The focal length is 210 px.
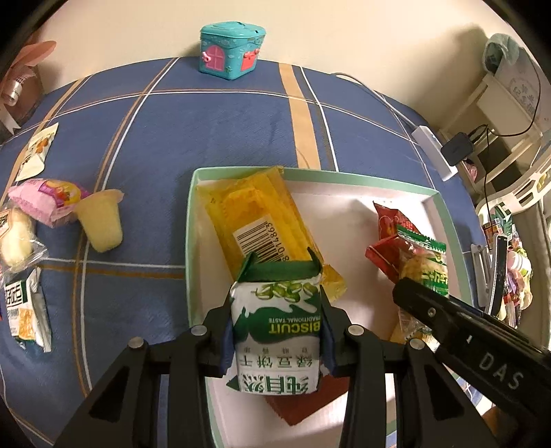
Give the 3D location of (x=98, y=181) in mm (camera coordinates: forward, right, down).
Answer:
(143, -166, -52)

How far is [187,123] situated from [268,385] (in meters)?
0.234

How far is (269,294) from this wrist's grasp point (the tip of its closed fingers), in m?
0.047

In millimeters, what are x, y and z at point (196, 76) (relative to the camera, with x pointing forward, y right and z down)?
(230, -115, -236)

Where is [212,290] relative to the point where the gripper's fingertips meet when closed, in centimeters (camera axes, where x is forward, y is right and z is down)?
(0.6, -4.2, 0.2)

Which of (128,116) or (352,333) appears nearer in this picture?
(352,333)

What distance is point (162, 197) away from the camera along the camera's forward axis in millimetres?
154

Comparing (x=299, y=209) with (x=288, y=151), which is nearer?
(x=299, y=209)

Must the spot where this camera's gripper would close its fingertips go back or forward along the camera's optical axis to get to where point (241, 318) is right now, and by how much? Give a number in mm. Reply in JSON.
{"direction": "back", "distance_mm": 46}

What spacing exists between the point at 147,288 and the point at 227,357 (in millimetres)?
92

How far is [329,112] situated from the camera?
251 millimetres

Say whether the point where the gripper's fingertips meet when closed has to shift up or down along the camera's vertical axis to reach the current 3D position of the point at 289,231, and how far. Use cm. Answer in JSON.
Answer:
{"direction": "up", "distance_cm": 3.8}

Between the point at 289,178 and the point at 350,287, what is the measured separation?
102mm

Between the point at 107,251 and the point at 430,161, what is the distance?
481mm

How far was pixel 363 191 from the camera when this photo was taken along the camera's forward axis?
196 mm

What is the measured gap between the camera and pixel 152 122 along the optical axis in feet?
0.588

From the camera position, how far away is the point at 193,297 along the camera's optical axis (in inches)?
4.45

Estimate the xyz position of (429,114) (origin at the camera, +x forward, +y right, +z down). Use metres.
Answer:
(0.397, 0.435, -0.342)

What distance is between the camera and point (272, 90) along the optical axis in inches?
9.64

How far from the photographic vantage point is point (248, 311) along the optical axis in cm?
8.4

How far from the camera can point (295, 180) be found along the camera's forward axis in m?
0.170

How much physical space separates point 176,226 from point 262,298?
101 mm

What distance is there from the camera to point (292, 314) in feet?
0.274

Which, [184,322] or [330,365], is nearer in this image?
[330,365]

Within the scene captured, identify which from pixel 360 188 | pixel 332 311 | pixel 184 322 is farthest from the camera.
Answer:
pixel 360 188

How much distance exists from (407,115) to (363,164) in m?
0.305

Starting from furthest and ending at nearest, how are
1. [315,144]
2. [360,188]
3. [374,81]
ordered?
[374,81]
[315,144]
[360,188]
